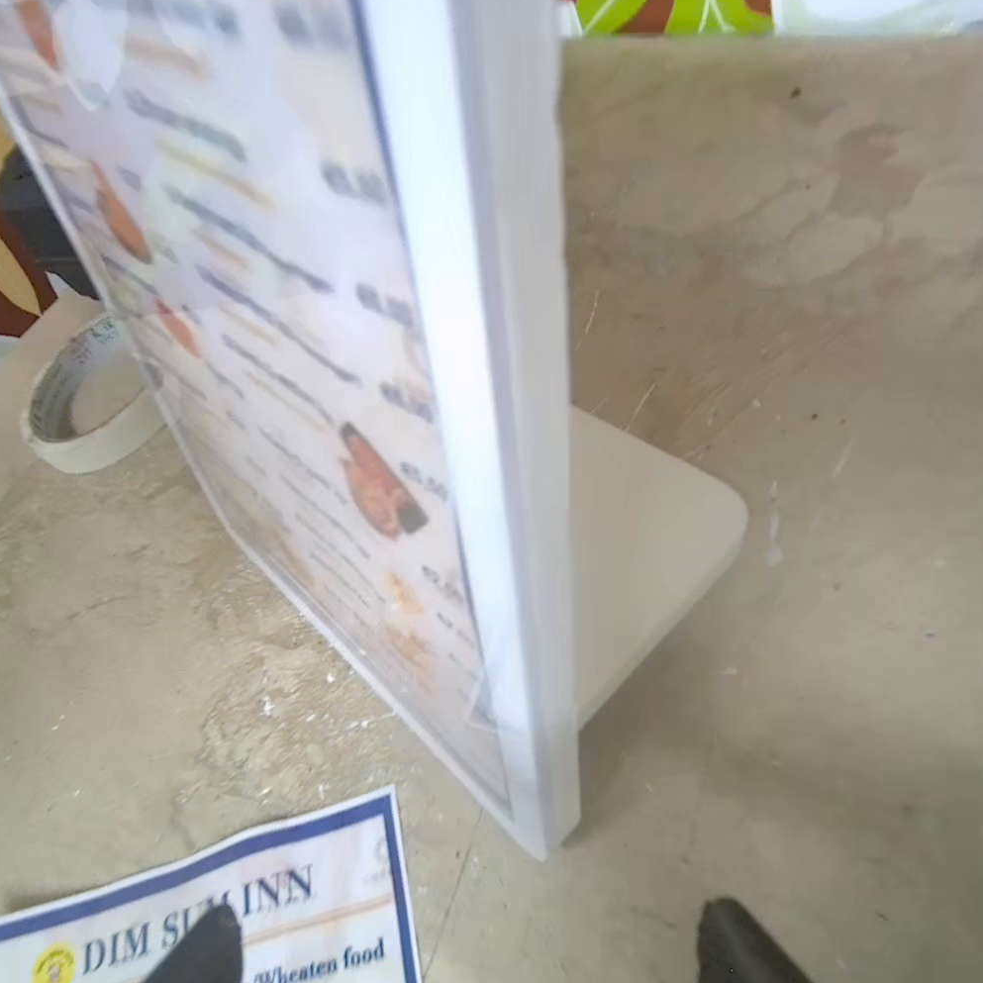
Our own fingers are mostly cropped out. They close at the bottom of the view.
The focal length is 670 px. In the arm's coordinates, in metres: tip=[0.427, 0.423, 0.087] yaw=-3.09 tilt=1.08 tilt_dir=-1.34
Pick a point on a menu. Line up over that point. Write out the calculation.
Menu: at (184, 87)
Where the gripper would land: (570, 980)
Offset right in the image ≈ -0.014 m
Offset up in the image ≈ 0.085 m
Image right, in the arm's axes = (cos(yaw), sin(yaw)) = (cos(-3.09), sin(-3.09)) = (-0.999, -0.052)
Image up, in the arm's axes = (-sin(yaw), cos(yaw)) = (0.052, -0.999)
Move = offset right * image right + offset up * image up = -0.014 * (-0.999, -0.052) + 0.085 * (0.052, -0.999) = (0.018, -0.084) m
Goal = tip + move = (0.427, 0.423) + (0.018, -0.084) = (0.445, 0.339) m
Length of the move = sqrt(0.018^2 + (-0.084)^2) = 0.086 m
Lined up to begin with (within 0.02 m)? 0.086 >= 0.02, so no
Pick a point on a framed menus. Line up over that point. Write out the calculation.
Framed menus: at (289, 137)
Where the gripper would land: (570, 980)
Offset right in the image ≈ 0.003 m
Offset up in the image ≈ 0.066 m
Image right, in the arm's axes = (cos(yaw), sin(yaw)) = (cos(-3.09), sin(-3.09)) = (-0.999, -0.052)
Image up, in the arm's axes = (-sin(yaw), cos(yaw)) = (0.052, -0.999)
Move = offset right * image right + offset up * image up = 0.003 * (-0.999, -0.052) + 0.066 * (0.052, -0.999) = (0.000, -0.066) m
Goal = tip + move = (0.427, 0.423) + (0.000, -0.066) = (0.427, 0.357) m
Length of the move = sqrt(0.000^2 + (-0.066)^2) = 0.066 m
Lined up to begin with (within 0.02 m)? 0.066 >= 0.02, so no
